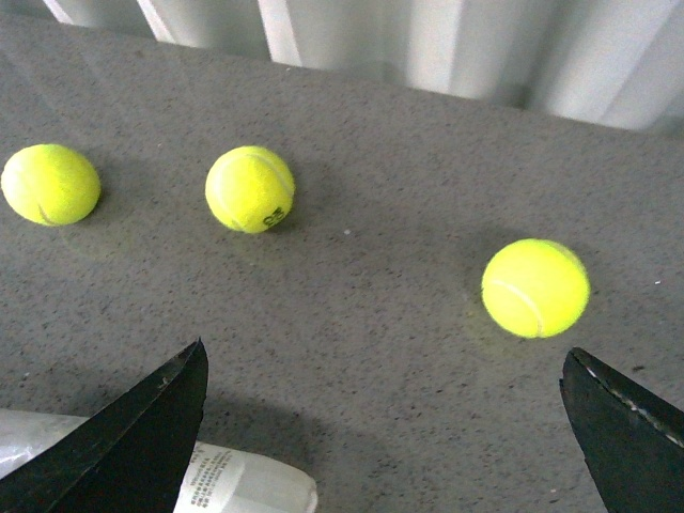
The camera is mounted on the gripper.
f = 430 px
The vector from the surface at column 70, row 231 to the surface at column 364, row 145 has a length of 27.9 centimetres.
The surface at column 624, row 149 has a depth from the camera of 38.4 centimetres.
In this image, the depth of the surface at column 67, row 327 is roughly 33.6 centimetres.
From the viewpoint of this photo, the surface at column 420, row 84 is 43.8 centimetres away.
